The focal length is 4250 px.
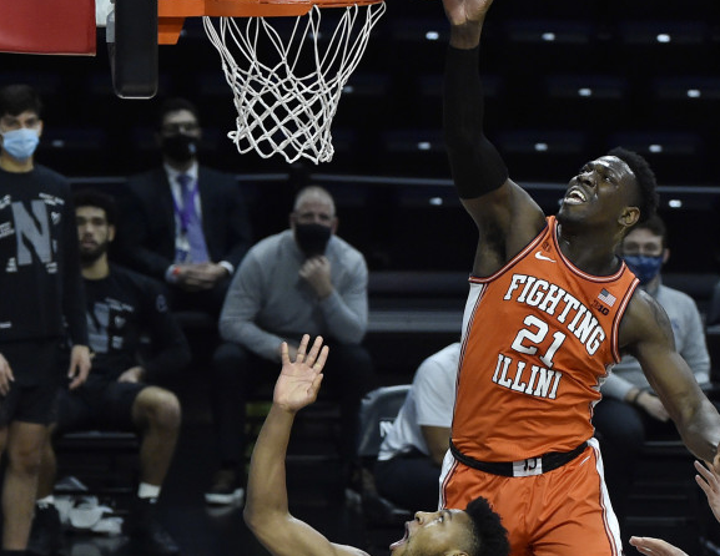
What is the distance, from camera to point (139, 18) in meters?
11.9

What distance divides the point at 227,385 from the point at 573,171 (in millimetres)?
4539

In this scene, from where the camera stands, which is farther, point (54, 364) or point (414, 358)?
point (414, 358)

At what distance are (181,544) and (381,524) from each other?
2.13 meters

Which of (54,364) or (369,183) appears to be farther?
(369,183)

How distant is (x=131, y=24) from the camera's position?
11.9m

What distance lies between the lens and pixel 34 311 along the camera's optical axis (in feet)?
61.8

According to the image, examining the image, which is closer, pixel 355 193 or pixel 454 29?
pixel 454 29

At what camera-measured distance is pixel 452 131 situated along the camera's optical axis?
39.6 feet

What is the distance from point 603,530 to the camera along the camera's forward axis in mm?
12533

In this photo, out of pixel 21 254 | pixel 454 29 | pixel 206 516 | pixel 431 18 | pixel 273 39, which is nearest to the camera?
pixel 454 29

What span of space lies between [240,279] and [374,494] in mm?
1920

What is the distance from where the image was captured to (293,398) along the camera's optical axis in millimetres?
11279

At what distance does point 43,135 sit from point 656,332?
13393mm

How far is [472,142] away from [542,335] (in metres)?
0.67

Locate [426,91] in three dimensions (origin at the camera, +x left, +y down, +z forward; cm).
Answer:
(-41, -117, 2666)

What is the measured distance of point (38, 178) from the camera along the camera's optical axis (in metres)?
18.8

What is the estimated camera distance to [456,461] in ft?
42.0

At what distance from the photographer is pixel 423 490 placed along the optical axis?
64.8 feet

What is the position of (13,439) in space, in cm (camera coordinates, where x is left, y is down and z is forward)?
(155, 72, 1896)

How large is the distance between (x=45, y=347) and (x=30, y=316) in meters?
0.20

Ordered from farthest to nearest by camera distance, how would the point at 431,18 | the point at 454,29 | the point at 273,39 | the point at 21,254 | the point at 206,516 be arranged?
the point at 431,18 > the point at 206,516 > the point at 21,254 > the point at 273,39 > the point at 454,29

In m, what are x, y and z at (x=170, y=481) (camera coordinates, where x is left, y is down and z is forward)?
(1.06, 1.14, 23.77)
